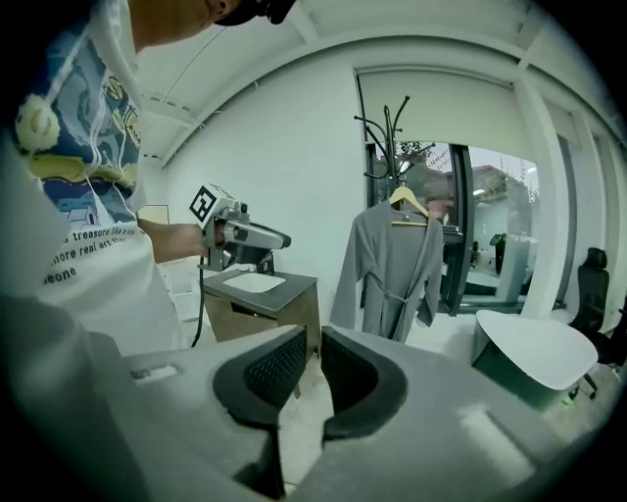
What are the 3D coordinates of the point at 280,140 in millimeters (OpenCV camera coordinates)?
(-277, -884, 1016)

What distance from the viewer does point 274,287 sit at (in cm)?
87.9

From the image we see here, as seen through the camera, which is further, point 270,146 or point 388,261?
point 270,146

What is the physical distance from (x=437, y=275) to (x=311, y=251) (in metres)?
0.762

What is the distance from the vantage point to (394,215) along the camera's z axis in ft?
1.833

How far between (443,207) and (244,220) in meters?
1.271

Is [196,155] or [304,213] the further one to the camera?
[196,155]

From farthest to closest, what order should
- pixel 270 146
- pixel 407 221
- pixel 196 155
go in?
pixel 196 155 > pixel 270 146 > pixel 407 221

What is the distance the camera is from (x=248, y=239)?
23.2 centimetres

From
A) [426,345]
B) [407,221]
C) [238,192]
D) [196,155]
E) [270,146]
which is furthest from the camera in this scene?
[196,155]

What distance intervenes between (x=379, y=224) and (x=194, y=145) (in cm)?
271.3

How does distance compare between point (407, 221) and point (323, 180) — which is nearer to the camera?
point (407, 221)

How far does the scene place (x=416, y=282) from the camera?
568 mm

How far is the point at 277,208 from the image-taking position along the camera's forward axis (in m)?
1.088

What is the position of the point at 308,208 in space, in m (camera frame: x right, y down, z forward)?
(-0.048, -0.291, 0.998)

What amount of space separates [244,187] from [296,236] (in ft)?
2.287

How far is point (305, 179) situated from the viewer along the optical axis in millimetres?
978

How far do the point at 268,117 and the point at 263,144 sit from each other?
294 mm

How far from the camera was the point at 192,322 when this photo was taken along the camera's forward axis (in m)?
1.435

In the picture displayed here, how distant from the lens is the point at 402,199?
55.3 cm

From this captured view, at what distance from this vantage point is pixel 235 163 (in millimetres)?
1226

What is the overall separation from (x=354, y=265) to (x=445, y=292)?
1.113m

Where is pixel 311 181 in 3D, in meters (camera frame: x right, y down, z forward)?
(-0.028, -0.472, 0.964)
